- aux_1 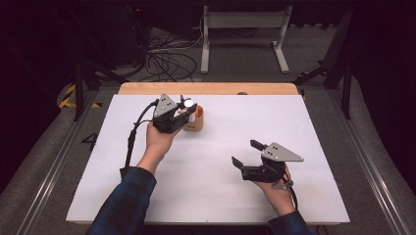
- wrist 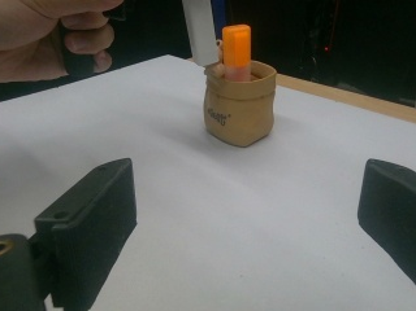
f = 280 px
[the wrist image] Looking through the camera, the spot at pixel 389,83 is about 62 inches away.
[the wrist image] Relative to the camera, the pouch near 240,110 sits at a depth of 12 inches.
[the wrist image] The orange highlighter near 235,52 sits 11 inches from the camera.
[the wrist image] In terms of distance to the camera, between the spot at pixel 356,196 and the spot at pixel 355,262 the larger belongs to the spot at pixel 356,196.
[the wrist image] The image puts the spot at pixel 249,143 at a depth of 12 inches.
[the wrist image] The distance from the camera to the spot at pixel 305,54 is 70 inches.
